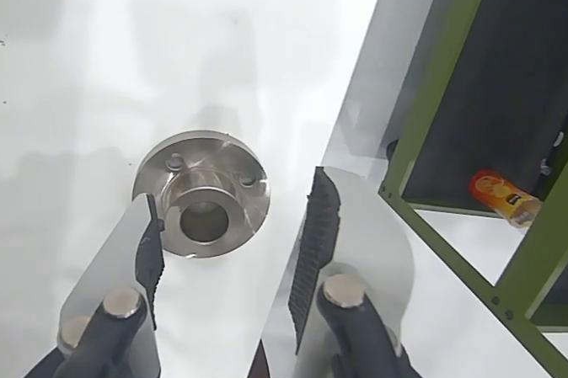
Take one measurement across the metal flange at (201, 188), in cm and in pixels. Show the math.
Physical span ≈ 5.0 cm
Edge pixels: (170, 137), (237, 246)
Span in pixels = √((237 − 170)² + (246 − 137)²) = 128 px
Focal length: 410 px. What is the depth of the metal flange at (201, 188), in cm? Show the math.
Distance from the camera = focal length × physical span / span in pixels = 410 × 5.0 / 128 = 16.0 cm
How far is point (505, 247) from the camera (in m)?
1.015
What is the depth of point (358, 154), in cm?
84.5
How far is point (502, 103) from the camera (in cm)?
68.7
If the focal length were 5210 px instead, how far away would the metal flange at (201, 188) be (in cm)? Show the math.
Distance from the camera = focal length × physical span / span in pixels = 5210 × 5.0 / 128 = 203.5 cm
